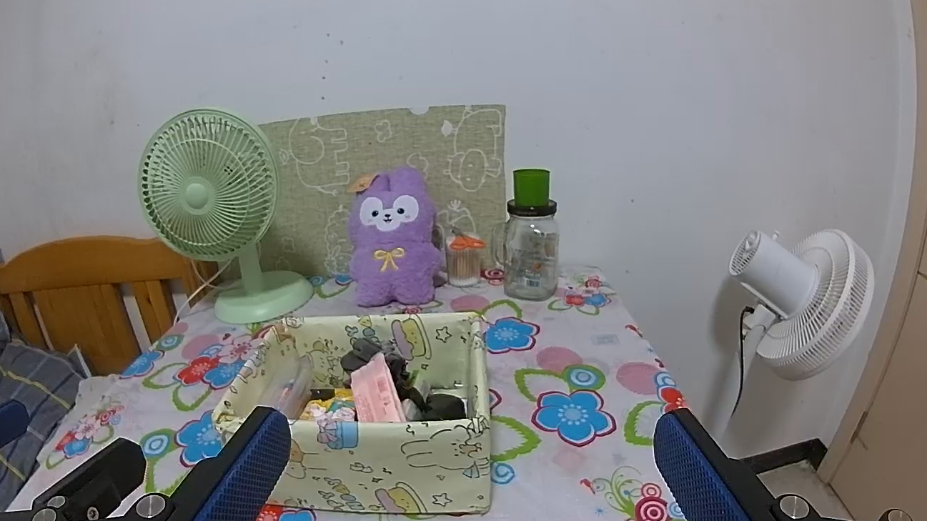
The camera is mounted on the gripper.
Question: To shift the view from the green lid toward the white floor fan located at (803, 304), should the camera pan right or left?
Answer: right

Question: Would the white floor fan located at (803, 304) survive a crop that discards the right half of the image?
Answer: no

Question: One statement says the green desk fan located at (217, 219) is right of the image centre; another says it is left. Which should be rejected, the first or the second?
Answer: the first

Question: If this photo were mirrored horizontally, would the cotton-swab cup appear to the left or right of the green desk fan located at (217, 219)?
Answer: left

